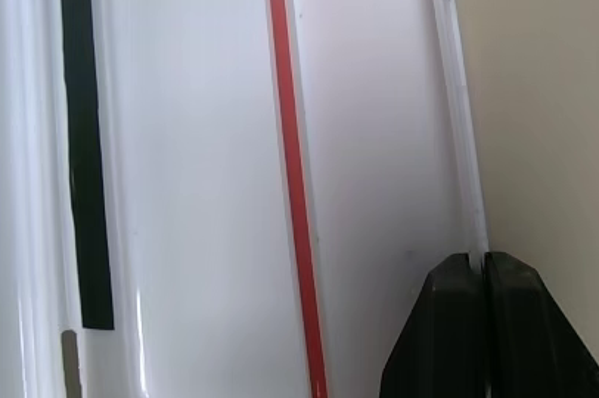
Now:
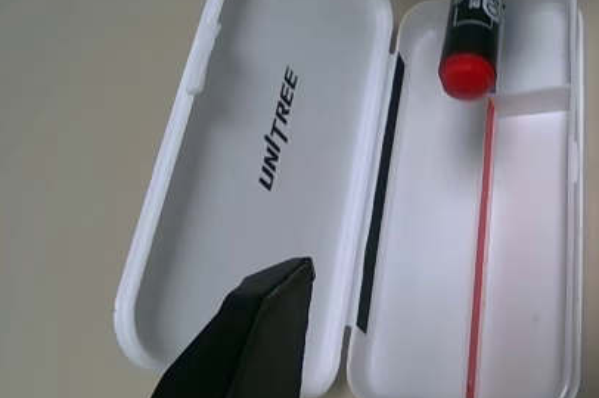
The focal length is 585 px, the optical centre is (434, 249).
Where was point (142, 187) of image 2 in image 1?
out of view
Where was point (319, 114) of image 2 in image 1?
out of view
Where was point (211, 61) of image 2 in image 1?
out of view
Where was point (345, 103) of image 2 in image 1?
out of view
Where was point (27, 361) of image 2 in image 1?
out of view
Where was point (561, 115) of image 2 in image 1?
out of view
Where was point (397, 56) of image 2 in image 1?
out of view
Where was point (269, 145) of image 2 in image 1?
out of view
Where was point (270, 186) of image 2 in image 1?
out of view
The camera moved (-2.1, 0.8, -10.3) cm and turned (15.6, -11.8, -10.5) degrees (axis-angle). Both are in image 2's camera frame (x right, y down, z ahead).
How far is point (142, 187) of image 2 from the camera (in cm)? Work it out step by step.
In image 1: out of view, so can't triangulate
Estimated depth ≈ 30.3 cm
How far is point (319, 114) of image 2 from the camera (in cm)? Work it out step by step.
In image 1: out of view, so can't triangulate
Estimated depth ≈ 24.3 cm
